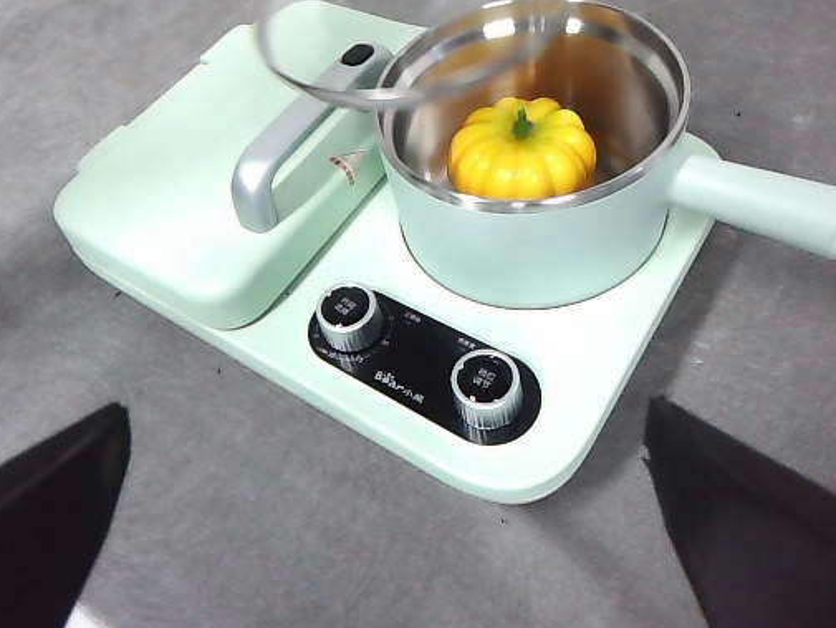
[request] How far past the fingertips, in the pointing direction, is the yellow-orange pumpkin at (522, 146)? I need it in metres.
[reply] The axial distance from the jaws to the yellow-orange pumpkin at (522, 146) is 0.289 metres.
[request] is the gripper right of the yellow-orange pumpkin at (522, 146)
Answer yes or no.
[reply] No
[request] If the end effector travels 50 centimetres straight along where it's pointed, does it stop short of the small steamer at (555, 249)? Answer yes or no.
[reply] No
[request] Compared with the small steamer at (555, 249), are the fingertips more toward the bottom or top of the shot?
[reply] The fingertips are nearer the bottom of the shot than the small steamer at (555, 249).
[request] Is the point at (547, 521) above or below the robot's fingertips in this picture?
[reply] The point at (547, 521) appears below the robot's fingertips in the picture.
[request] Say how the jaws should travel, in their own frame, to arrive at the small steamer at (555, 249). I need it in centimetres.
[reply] In the end effector's own frame, reaching the small steamer at (555, 249) takes a move of 8.0 centimetres right, 5.8 centimetres down and 22.6 centimetres forward.
